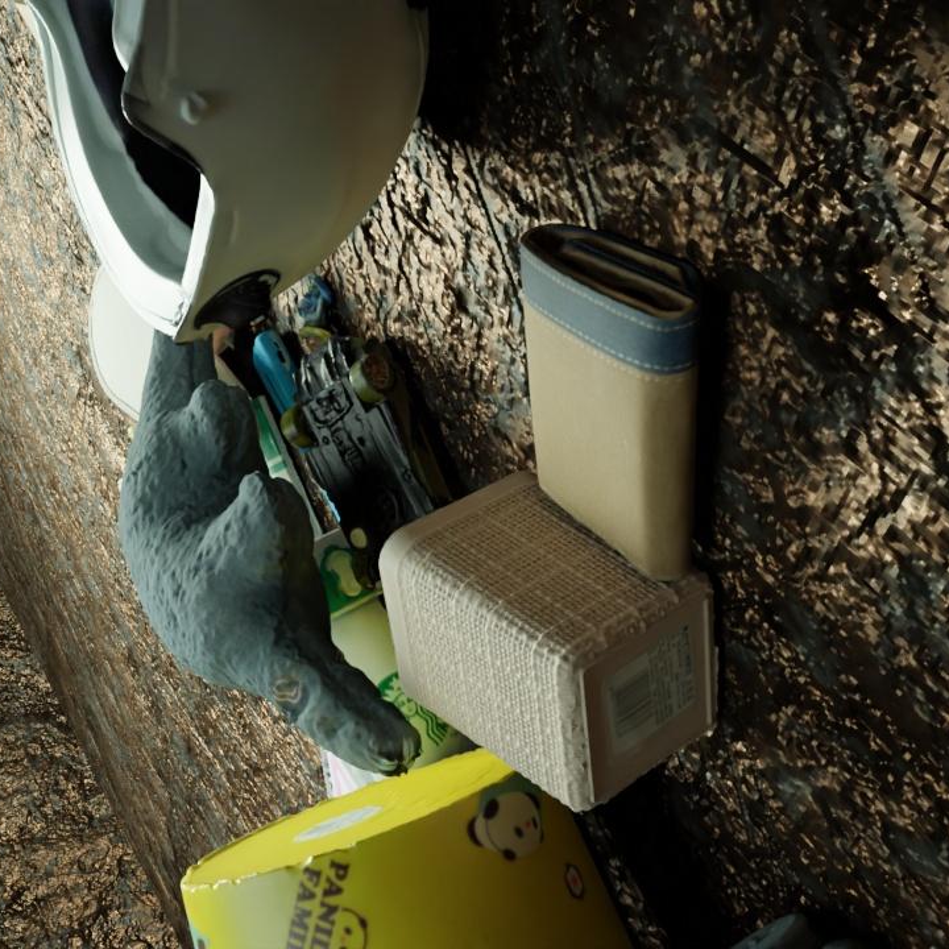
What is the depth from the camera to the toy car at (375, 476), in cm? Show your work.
Edges: (335, 335), (373, 585)
Actual size across the view: about 13.2 cm
Size in pixels = sqrt((373 - 335)^2 + (585 - 335)^2) = 253 px
Focal length: about 1210 px
Depth = focal length * actual size / size in pixels = 1210 * 13.2 / 253 = 63.1 cm
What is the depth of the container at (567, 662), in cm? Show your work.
Edges: (403, 527), (703, 736)
Actual size across the view: about 15.0 cm
Size in pixels = sqrt((703 - 403)^2 + (736 - 527)^2) = 366 px
Depth = focal length * actual size / size in pixels = 1210 * 15.0 / 366 = 49.6 cm
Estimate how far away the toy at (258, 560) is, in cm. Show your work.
Edges: (156, 334), (374, 772)
Actual size across the view: about 26.3 cm
Size in pixels = sqrt((374 - 156)^2 + (772 - 334)^2) = 489 px
Depth = focal length * actual size / size in pixels = 1210 * 26.3 / 489 = 65.1 cm
